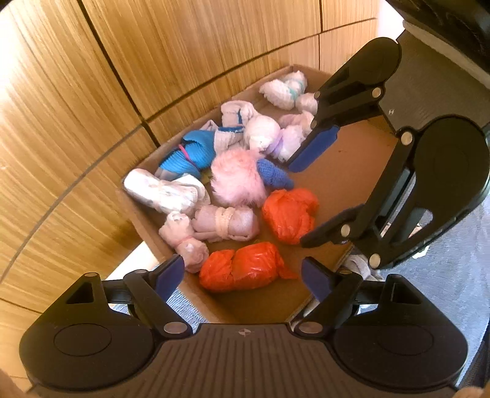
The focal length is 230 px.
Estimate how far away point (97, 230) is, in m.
0.257
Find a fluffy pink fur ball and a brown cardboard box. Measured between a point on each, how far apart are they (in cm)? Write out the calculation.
Fluffy pink fur ball: pixel (237, 184), depth ≈ 21.0 cm
Brown cardboard box: pixel (342, 177), depth ≈ 23.4 cm
Difference across the image ≈ 11.6 cm
Depth difference = 23.4 - 21.0 = 2.4 cm
Distance = sqrt(difference across the image^2 + depth difference^2) = sqrt(11.6^2 + 2.4^2) = 11.8 cm
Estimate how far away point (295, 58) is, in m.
0.306
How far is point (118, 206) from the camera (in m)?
0.265
